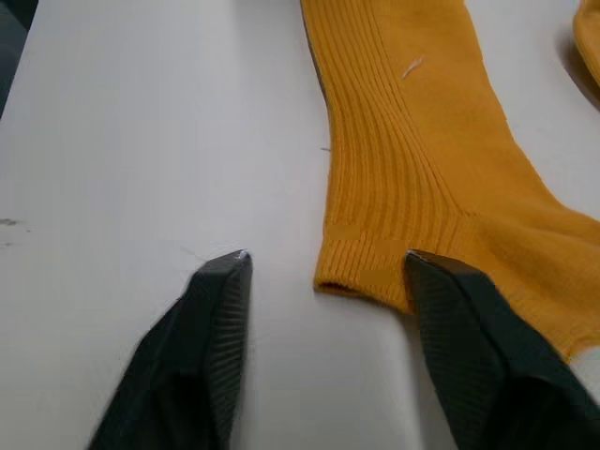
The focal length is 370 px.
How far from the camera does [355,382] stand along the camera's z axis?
90 mm

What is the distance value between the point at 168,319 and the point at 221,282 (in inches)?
0.54

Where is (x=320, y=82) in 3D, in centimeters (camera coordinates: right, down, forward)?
(0.8, -5.3, 13.6)

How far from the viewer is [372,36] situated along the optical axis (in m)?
0.148

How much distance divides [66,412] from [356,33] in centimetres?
15.5

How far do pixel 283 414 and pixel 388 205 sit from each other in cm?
6.4

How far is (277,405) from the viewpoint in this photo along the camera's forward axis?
8.5 centimetres

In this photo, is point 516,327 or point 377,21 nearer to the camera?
point 516,327

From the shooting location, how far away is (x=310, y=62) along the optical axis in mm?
141

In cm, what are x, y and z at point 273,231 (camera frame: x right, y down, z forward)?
(-0.7, 0.2, 10.4)

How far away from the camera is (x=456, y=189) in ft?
0.371

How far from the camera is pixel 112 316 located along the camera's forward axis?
0.089 metres

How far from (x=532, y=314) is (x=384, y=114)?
0.076 metres

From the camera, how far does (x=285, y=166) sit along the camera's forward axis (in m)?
0.114

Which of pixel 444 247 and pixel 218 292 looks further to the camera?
pixel 444 247

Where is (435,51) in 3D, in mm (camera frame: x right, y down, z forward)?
(56, -72, 151)

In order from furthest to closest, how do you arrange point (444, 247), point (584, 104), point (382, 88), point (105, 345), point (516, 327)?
point (584, 104), point (382, 88), point (444, 247), point (105, 345), point (516, 327)

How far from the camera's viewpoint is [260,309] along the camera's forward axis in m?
0.094

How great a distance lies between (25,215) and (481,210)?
13.1cm

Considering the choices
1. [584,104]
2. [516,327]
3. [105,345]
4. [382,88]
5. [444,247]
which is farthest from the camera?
[584,104]

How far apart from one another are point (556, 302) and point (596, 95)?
13.1 centimetres

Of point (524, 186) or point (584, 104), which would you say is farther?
point (584, 104)

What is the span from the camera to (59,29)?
0.426 feet
